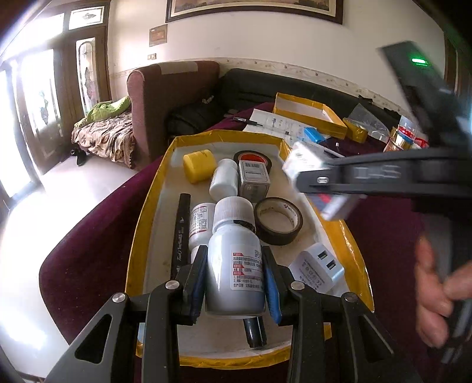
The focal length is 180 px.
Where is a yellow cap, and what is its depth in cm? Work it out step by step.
Position in the image: (199, 165)
Edges: (183, 170), (217, 163)
Span in the image = √((217 − 183)² + (170 − 163)²) = 35 px
True span ≈ 4.5 cm
Depth = focal length × true span ÷ span in the image = 180 × 4.5 ÷ 35 = 23.1 cm
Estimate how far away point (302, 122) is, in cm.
45.3
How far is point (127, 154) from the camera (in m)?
1.264
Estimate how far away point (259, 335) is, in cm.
11.2
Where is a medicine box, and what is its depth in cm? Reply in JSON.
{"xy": [307, 159], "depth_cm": 14.9}
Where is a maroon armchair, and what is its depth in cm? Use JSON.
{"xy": [171, 97], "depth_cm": 112.8}
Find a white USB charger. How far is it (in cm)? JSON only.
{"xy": [317, 270], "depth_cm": 11.8}
